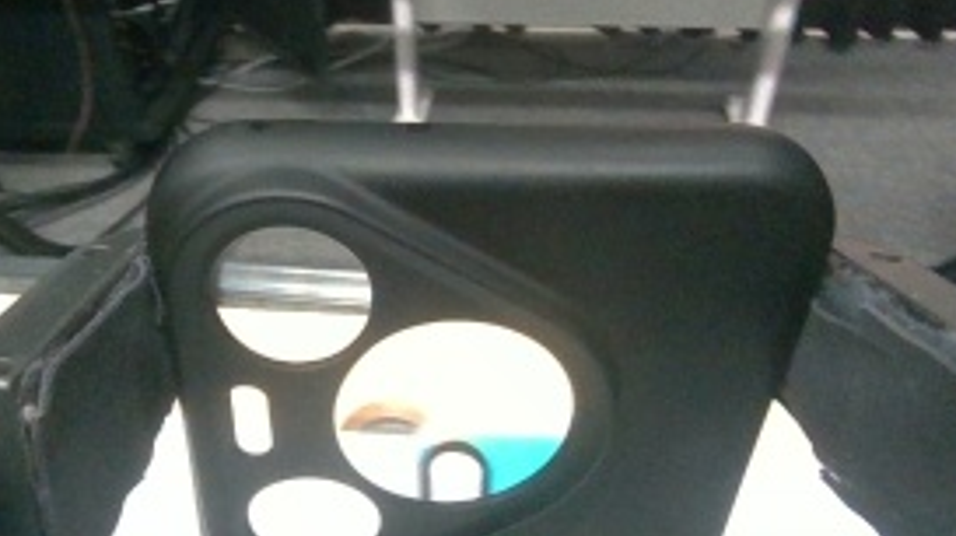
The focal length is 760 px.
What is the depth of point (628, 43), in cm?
202.2
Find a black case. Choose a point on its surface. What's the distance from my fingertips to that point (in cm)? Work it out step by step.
Where the fingertips would meet: pixel (457, 273), depth: about 11.2 cm
Black case: pixel (628, 243), depth: about 8.1 cm
Forward = object depth - fingertip depth = 8.1 - 11.2 = -3.1 cm
Right of the fingertips: about 1.6 cm
Down from the fingertips: about -0.5 cm
Distance = sqrt(forward^2 + right^2 + down^2) = sqrt((-3.1)^2 + 1.6^2 + (-0.5)^2) = 3.5 cm
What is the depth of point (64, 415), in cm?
6.9
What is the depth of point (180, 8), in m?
1.798
